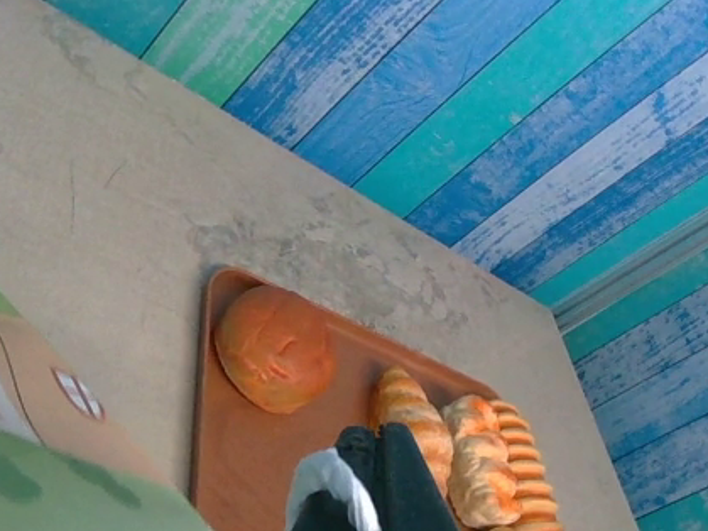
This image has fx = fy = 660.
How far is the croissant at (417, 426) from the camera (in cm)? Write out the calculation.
Actual size ~ 8.4 cm
Edges: (377, 386), (452, 462)
Size in pixels = sqrt((452 - 377)**2 + (462 - 386)**2) = 107 px
Distance from the camera = focal length * actual size / size in pixels = 660 * 8.4 / 107 = 51.8 cm
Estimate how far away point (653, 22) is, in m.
0.70
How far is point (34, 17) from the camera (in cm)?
53.3
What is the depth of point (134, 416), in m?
0.39
